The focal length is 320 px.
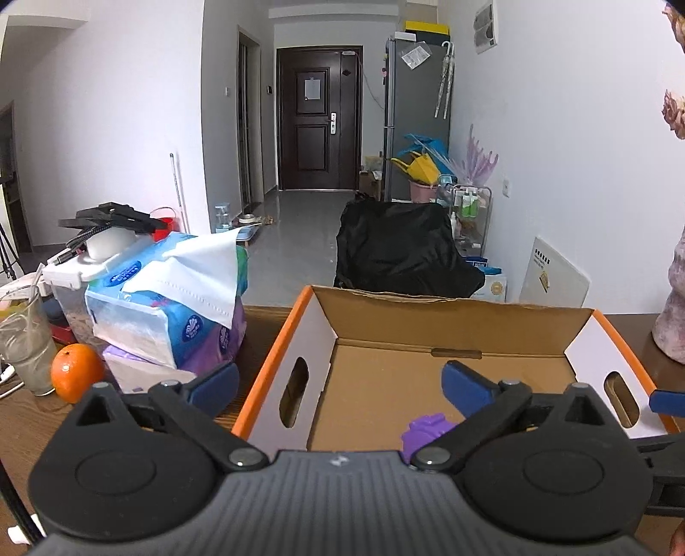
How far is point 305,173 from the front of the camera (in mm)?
4296

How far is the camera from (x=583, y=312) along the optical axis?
28.1cm

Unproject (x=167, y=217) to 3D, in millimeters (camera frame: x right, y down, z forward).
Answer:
(-1458, -569, 2371)

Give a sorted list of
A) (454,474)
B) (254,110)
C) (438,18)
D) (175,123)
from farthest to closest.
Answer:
(254,110) > (438,18) > (175,123) > (454,474)

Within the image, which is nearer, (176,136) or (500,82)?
(500,82)

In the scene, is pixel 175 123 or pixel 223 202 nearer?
pixel 175 123

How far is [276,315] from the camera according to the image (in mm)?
393

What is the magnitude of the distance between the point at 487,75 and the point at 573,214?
120.5 centimetres

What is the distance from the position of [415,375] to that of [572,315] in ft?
0.622

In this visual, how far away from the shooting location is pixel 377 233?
131.9 cm

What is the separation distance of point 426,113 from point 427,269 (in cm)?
180.1

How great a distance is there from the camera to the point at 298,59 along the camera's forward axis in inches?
138.71

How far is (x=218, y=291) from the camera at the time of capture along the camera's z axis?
0.844 ft

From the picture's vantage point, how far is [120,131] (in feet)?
6.519

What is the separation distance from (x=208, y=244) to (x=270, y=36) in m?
4.538

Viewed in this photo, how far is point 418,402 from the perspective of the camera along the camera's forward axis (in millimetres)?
272

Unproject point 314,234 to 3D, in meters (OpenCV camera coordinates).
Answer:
(-0.240, -0.451, 2.806)

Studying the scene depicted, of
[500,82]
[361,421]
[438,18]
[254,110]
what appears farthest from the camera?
[254,110]

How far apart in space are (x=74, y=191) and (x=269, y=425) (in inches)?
134.84

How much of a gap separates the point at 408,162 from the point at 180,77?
1963mm

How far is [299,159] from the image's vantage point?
4212mm

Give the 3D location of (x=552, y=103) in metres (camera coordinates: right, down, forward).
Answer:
(0.865, -0.745, 0.943)

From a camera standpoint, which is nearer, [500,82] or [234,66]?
[500,82]
